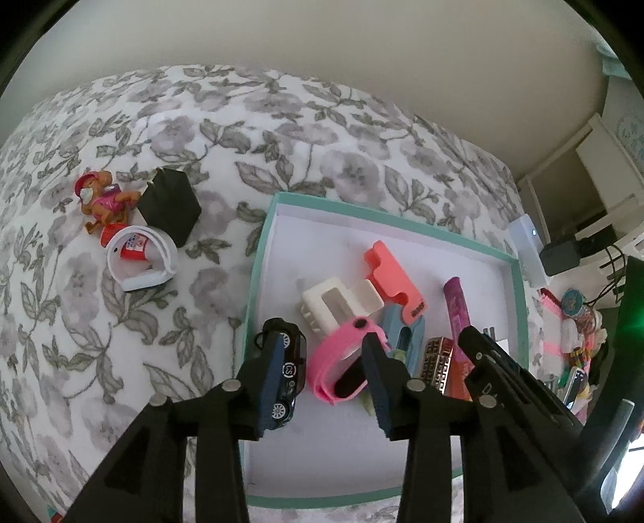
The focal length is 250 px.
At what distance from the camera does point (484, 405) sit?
6.3 cm

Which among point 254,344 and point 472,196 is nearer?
point 254,344

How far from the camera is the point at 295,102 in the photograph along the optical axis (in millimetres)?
262

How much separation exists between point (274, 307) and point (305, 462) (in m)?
0.12

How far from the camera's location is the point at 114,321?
0.14m

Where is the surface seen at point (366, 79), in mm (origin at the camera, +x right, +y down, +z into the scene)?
(76, -334, 315)

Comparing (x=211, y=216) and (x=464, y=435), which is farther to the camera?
(x=211, y=216)

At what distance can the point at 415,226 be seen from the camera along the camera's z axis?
208 millimetres

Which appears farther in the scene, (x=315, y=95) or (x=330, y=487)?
(x=315, y=95)

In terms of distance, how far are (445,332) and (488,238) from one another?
15.9cm

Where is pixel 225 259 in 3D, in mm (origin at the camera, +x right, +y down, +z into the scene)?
(-75, -13, 184)

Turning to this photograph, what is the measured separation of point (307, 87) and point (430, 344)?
1.185 feet

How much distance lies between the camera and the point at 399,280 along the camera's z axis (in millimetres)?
190

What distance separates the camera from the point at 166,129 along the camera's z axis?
0.677ft

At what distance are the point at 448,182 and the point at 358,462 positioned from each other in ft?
1.09

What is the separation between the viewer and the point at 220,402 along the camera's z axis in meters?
0.07

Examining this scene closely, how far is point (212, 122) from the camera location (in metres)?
0.22

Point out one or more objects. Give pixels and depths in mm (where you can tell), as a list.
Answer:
- white clip [334,302]: 168 mm
- black cube [169,205]: 141 mm
- dark toy car [288,374]: 140 mm
- pink watch band [338,374]
- white band [141,262]
- teal-rimmed white tray [258,278]: 165 mm
